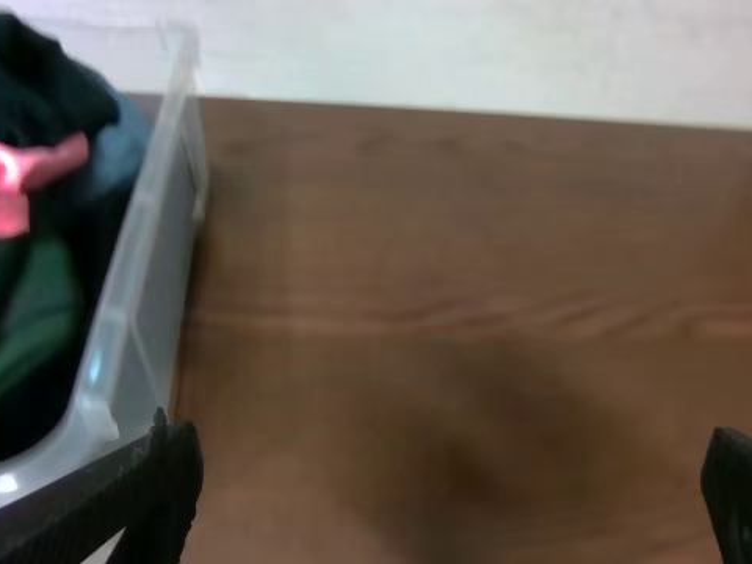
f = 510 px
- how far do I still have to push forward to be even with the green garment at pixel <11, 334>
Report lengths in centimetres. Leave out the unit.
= 13.0
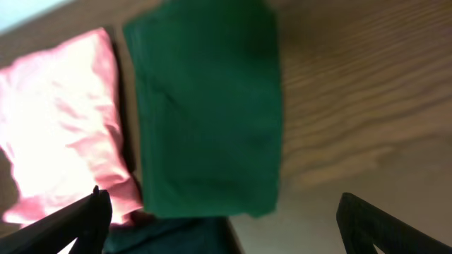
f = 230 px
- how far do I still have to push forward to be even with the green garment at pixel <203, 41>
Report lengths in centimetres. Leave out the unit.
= 20.3
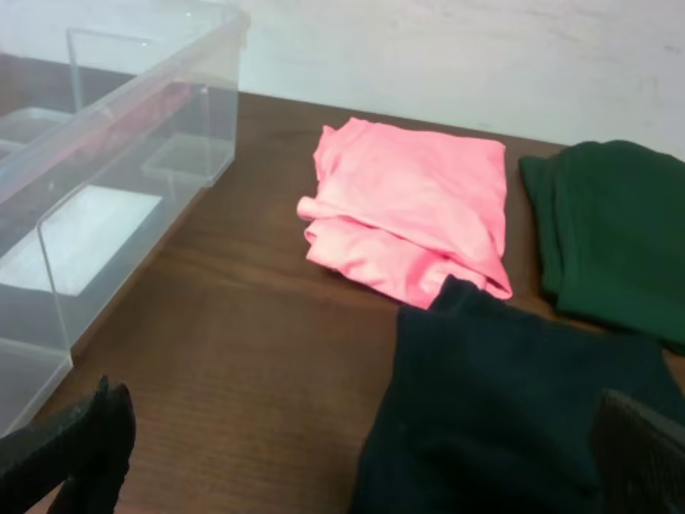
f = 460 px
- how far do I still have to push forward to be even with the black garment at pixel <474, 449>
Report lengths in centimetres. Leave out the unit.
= 9.2
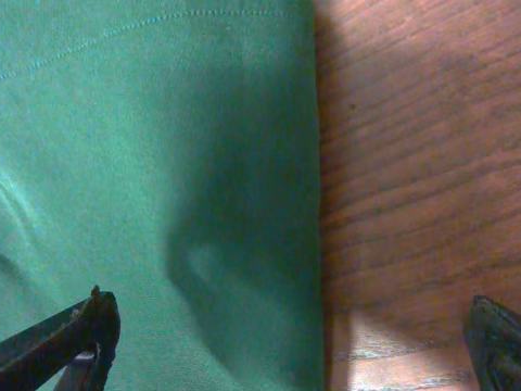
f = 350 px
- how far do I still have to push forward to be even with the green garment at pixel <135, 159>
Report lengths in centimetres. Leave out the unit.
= 5.7
